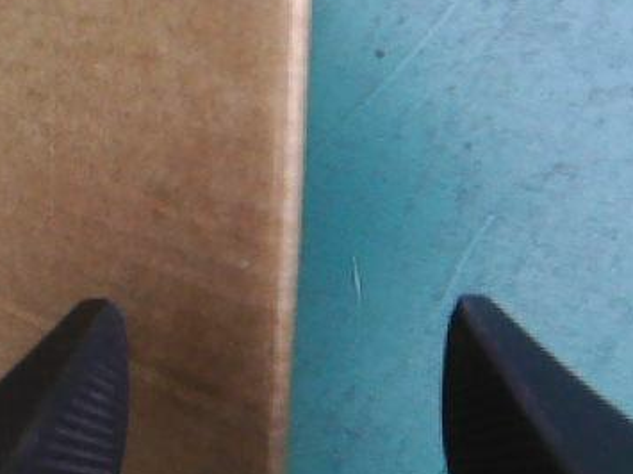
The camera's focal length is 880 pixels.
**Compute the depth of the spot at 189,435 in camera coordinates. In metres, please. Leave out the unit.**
0.128

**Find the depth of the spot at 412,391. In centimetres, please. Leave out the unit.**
23.1

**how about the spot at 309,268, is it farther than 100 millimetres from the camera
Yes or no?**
yes

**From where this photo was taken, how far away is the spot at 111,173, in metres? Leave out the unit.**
0.130

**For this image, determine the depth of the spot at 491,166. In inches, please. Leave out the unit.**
8.6

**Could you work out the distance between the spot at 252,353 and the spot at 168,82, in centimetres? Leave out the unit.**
3.8

